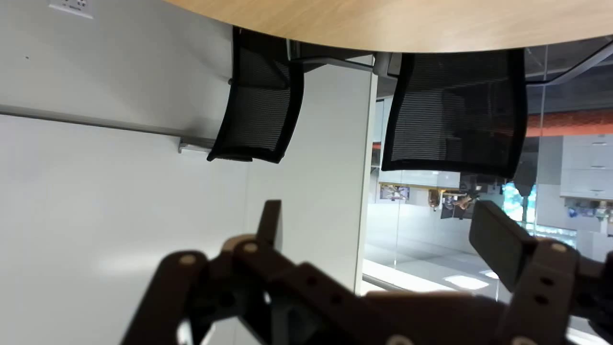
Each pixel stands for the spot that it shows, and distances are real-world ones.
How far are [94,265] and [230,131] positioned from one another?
2.079ft

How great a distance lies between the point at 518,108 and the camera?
1.035 metres

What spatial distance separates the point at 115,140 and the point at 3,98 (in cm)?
30.1

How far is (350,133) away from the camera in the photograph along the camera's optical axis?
5.850ft

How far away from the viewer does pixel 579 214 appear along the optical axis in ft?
9.618

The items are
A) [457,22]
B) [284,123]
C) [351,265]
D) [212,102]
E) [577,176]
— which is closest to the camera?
[457,22]

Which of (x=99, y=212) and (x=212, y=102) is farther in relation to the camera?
(x=212, y=102)

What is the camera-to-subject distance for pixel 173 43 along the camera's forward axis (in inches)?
51.55

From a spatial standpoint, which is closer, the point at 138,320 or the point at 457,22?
the point at 138,320

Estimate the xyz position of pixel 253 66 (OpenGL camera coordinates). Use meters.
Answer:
(-0.197, 0.373, -1.227)

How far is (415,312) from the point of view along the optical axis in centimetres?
8.9

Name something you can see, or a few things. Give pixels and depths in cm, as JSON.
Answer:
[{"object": "whiteboard", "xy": [119, 191], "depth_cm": 120.3}]

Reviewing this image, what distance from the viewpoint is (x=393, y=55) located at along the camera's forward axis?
3.586 ft

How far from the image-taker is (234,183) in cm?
146.1

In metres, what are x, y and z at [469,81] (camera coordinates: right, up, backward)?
(0.475, 0.275, -1.051)

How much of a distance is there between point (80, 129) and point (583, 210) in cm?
351.5

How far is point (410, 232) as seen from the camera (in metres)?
3.771

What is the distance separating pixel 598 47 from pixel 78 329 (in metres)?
1.733
